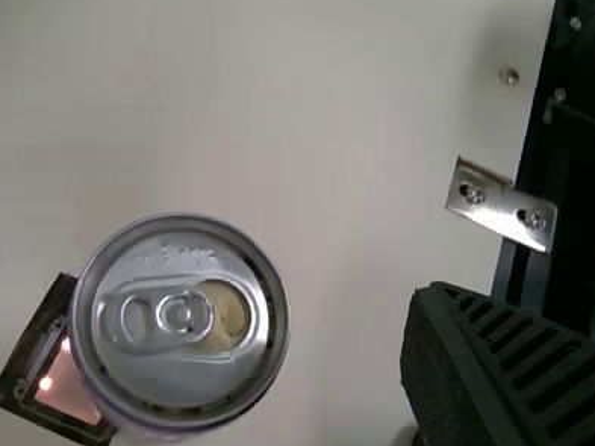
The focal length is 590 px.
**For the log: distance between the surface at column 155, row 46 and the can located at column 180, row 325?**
25.0 cm

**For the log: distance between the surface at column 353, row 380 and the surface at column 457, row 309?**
20.6 cm

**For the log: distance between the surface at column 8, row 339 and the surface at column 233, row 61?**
20.5 cm

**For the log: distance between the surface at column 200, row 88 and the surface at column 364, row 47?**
11.3 cm

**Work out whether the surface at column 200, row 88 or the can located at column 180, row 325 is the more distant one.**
the surface at column 200, row 88

